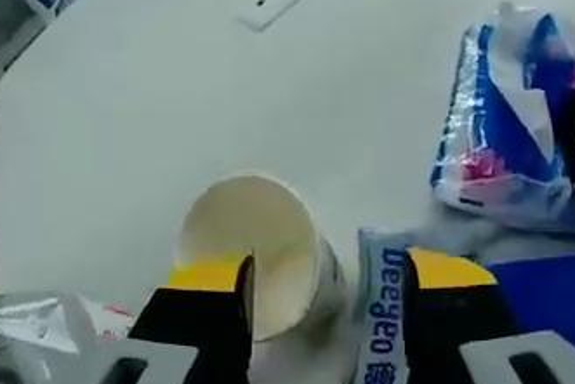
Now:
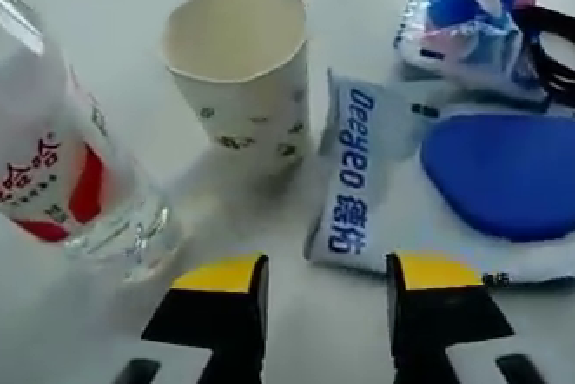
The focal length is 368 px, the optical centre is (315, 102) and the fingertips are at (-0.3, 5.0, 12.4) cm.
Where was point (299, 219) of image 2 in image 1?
[332, 377]
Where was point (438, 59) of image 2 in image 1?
[478, 206]
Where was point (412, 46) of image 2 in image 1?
[450, 193]
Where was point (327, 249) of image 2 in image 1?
out of view
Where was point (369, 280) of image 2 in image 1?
out of view
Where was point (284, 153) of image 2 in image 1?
[314, 310]
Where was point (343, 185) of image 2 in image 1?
[373, 353]
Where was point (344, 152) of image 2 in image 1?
[375, 322]
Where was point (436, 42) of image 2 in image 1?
[475, 188]
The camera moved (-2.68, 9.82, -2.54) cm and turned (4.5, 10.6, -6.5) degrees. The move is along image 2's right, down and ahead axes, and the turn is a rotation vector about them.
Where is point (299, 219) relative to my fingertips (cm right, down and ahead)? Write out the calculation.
In image 1: (332, 377)
Lens distortion: too large to triangulate
Depth ≈ 17.4 cm
Right of the camera ≈ -0.8 cm
Down from the camera ≈ 5.8 cm
From the fingertips = (right, down, depth) - fingertips = (-0.8, 5.8, 17.4) - (-0.3, 5.0, 12.4) = (-0.5, 0.8, 5.0) cm
If I closed now, would that point be between the fingertips? no
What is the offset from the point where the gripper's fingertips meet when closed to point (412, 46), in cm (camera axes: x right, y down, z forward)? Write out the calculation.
In image 1: (450, 193)
Lens distortion: large, but it has little effect on this depth
Without the rotation = (450, 193) rotated by (-4.5, -10.6, 6.5) degrees = (367, 230)
Shift in y = 230 - 46 = 184 px
Pixels from centre = 230 - 102 = 128 px
Depth = (focal length · move down - pixels from centre · move ahead) / shift = (368 · 9.82 - 128 · (-2.54)) / 184 = (3613.76 - (-325.12)) / 184 = 3938.88 / 184 = 21.4 cm
Right of the camera ≈ 5.8 cm
Down from the camera ≈ -3.4 cm
From the fingertips = (right, down, depth) - fingertips = (5.8, -3.4, 21.4) - (-0.3, 5.0, 12.4) = (6.1, -8.4, 9.0) cm
If I closed now, would that point be between the fingertips? no
